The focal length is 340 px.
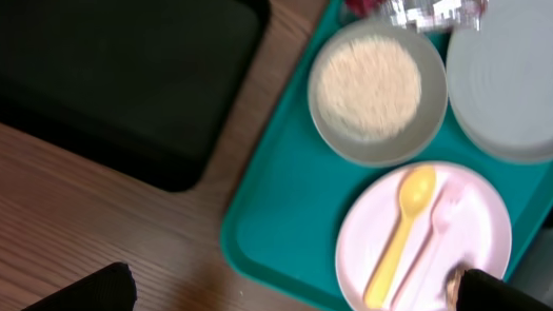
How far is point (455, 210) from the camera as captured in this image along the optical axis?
1.139ft

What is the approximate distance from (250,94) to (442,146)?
200 millimetres

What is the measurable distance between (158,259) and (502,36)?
40.8 cm

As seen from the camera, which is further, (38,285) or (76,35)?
(38,285)

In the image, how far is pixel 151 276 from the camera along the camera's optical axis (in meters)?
0.35

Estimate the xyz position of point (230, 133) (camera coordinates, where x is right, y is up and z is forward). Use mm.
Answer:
(-44, 21, 332)

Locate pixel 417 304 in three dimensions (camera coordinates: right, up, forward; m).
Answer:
(0.155, -0.163, 0.363)

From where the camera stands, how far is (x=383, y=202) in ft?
1.12

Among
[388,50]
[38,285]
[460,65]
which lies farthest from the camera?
[38,285]

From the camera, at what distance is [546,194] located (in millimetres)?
344

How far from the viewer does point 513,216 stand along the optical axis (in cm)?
35.3

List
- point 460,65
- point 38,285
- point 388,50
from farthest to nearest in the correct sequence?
point 38,285 > point 460,65 > point 388,50

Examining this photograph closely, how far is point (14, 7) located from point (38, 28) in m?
0.02

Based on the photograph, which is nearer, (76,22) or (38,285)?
(76,22)

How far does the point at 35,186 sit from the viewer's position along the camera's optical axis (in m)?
0.33

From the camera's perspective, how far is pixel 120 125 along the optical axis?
0.33 metres

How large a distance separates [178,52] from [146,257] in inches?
8.01

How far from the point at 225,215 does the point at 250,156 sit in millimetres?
61

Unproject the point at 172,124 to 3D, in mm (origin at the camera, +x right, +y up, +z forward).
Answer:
(-98, 29, 329)

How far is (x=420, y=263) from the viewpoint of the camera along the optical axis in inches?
14.00

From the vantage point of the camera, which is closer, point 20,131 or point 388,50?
point 388,50

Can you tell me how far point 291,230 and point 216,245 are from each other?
0.08 metres

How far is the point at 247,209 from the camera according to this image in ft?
1.13
